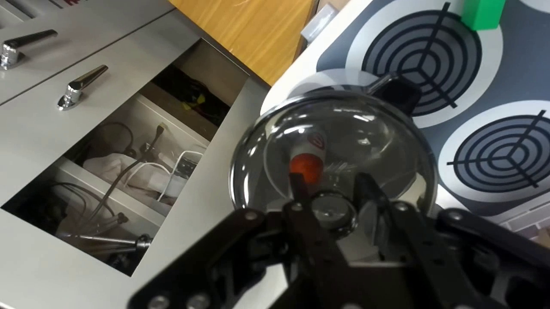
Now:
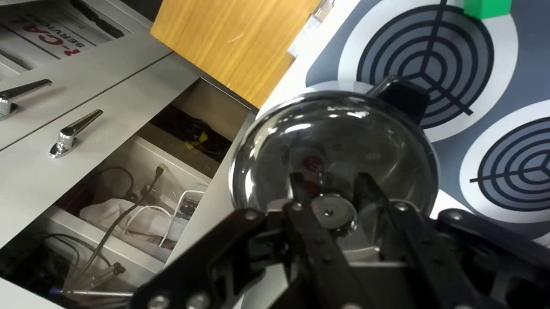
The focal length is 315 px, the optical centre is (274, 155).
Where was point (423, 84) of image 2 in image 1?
[418, 79]
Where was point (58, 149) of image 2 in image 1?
[65, 101]
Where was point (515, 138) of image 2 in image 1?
[489, 131]
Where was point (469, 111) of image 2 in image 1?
[454, 104]
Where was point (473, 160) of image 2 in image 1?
[452, 146]
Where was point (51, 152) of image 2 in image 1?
[59, 104]
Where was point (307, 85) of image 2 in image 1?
[318, 70]
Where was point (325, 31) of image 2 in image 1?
[340, 23]
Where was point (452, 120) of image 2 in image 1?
[439, 111]
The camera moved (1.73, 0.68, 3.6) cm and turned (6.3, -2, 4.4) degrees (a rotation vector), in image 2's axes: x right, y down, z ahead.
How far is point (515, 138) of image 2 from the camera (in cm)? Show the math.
Same point in image 1: (489, 131)
Lens distortion: small
With the camera's turn undone = (489, 131) rotated by (-6.3, 2, -4.4) degrees = (503, 148)
Parallax in x = 503 - 515 = -12 px
Pixels from centre = 503 - 274 = 229 px
Depth = (focal length * move right - pixels from centre * move ahead) / parallax = (315 * 1.73 - 229 * 3.6) / (-12) = (544.95 - 824.4) / (-12) = -279.45 / (-12) = 23.3 cm
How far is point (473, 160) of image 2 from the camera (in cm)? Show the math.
Same point in image 1: (452, 146)
Lens distortion: small
With the camera's turn undone = (452, 146) rotated by (-6.3, 2, -4.4) degrees = (467, 166)
Parallax in x = 467 - 473 = -6 px, too small to triangulate
Depth: about 25.6 cm
